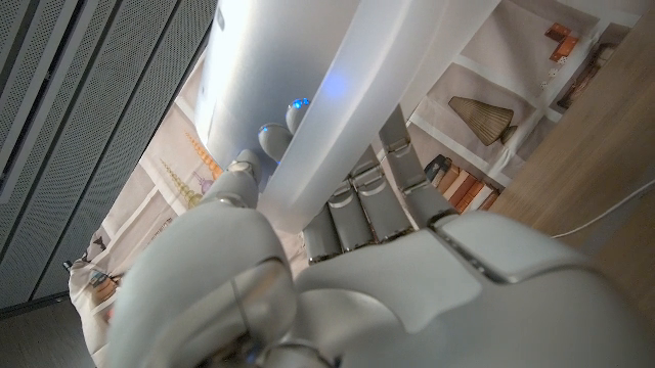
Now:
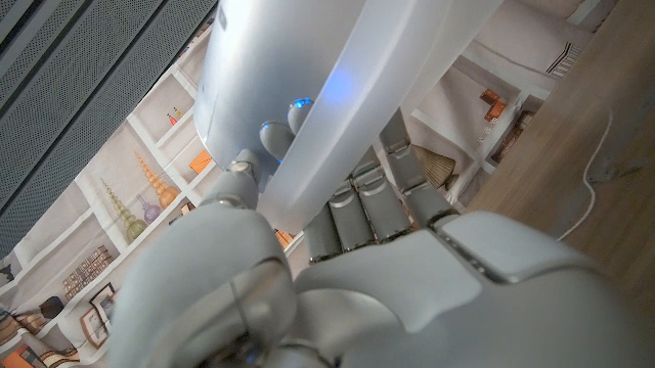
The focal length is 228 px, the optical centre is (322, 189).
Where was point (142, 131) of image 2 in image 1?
[190, 112]
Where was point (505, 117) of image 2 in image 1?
[576, 54]
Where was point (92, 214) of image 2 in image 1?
[157, 191]
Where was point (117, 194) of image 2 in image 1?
[175, 172]
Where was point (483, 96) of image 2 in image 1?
[549, 33]
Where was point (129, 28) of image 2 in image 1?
[161, 13]
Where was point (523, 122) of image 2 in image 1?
[601, 57]
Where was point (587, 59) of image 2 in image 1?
out of view
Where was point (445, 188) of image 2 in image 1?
[501, 142]
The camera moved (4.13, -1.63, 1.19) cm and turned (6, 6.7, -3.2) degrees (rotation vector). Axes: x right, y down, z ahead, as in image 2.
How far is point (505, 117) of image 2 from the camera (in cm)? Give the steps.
Same point in image 1: (576, 54)
Lens distortion: small, but non-square pixels can throw off triangulation
Depth ≈ 50.2 cm
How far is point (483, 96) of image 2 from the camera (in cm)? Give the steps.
Same point in image 1: (549, 33)
Lens distortion: small, but non-square pixels can throw off triangulation
Depth ≈ 52.3 cm
